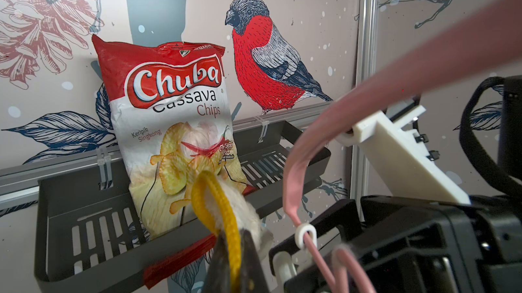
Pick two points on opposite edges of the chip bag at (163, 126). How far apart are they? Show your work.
Real size ≈ 14.8 cm
Edges: (116, 138), (229, 111)
Size in pixels = √((229 − 116)² + (138 − 111)²) = 116 px
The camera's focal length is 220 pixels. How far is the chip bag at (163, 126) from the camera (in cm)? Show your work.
Distance from the camera = focal length × real size / size in pixels = 220 × 14.8 / 116 = 28.1 cm
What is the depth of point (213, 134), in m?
0.28
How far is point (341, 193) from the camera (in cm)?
79.1
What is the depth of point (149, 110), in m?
0.26
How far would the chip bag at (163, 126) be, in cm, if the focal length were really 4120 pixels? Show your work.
Distance from the camera = focal length × real size / size in pixels = 4120 × 14.8 / 116 = 525.7 cm
